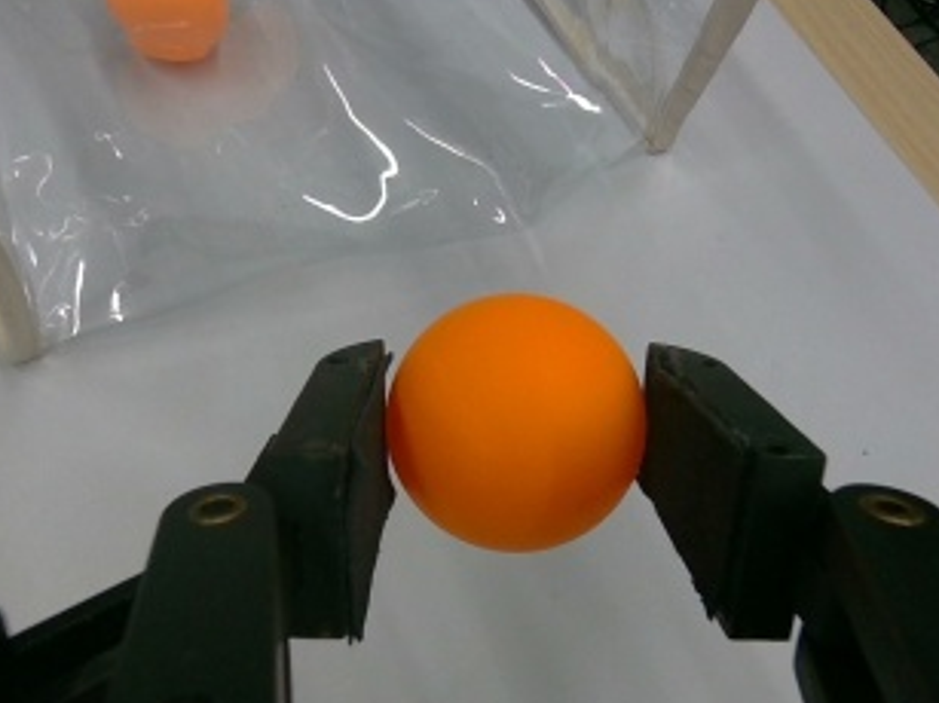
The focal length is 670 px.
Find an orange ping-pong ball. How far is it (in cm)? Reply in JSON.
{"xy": [185, 35], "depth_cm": 22.6}
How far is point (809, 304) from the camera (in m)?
0.248
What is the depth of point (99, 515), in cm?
17.6
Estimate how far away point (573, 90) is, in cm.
26.9
